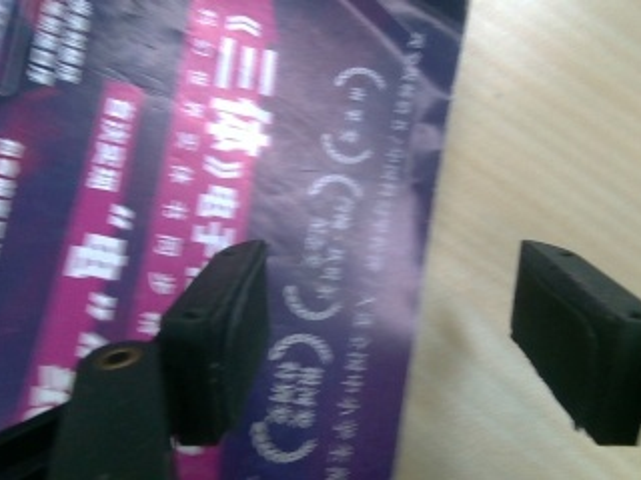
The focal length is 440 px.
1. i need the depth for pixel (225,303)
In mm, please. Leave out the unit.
71
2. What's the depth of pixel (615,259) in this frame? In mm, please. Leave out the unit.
133
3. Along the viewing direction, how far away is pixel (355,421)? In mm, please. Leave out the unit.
107
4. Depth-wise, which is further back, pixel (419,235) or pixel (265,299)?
pixel (419,235)
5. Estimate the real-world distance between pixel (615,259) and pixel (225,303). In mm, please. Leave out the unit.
127
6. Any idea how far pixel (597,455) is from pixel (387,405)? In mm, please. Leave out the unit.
63
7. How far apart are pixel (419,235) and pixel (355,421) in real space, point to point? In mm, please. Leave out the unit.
54
